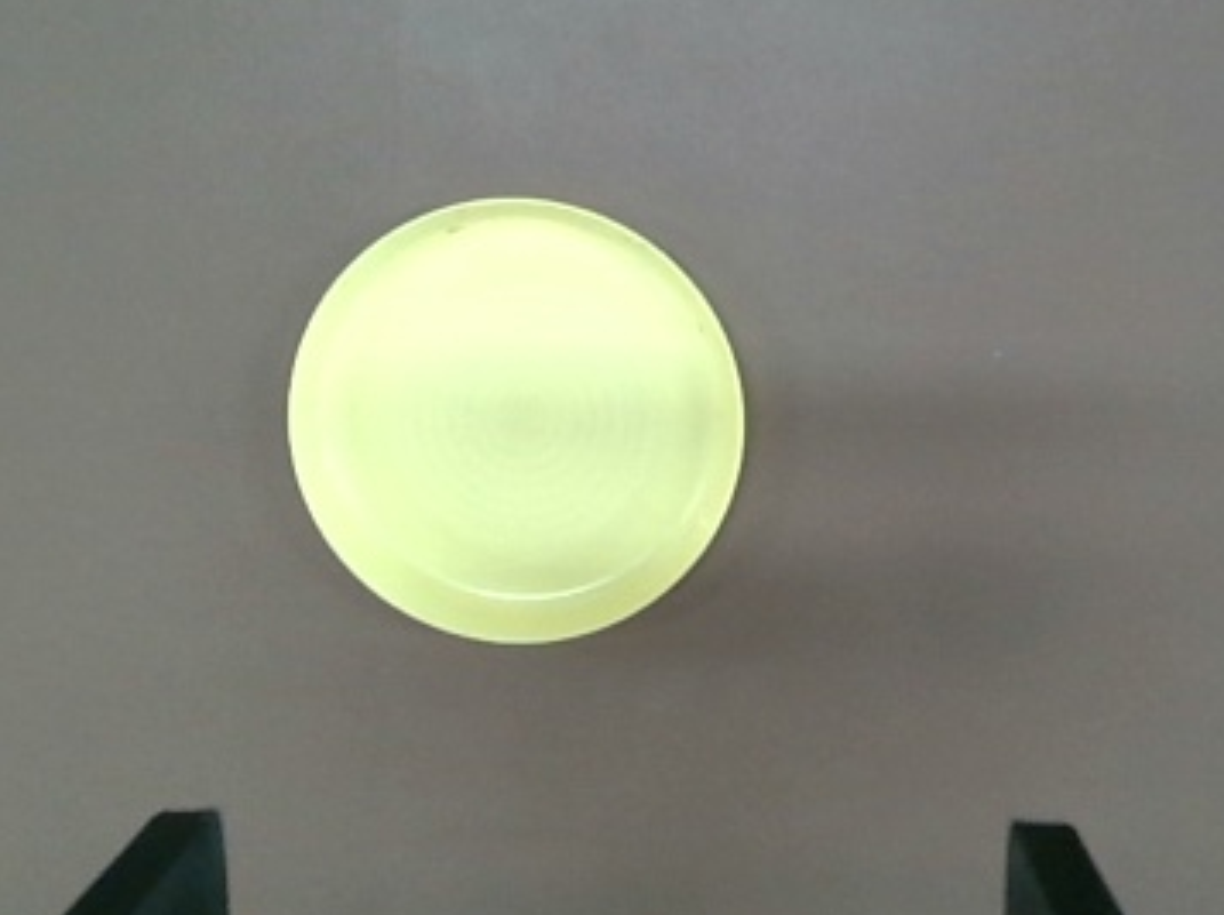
Can I get the width of the bright round disc at (512, 395), in inches? Tell me briefly.
Answer:
roughly 7.3 in
How far is the bright round disc at (512, 395) from where the picture was taken, in inches? Tell me briefly.
Answer:
It's roughly 21.8 in from the lens.
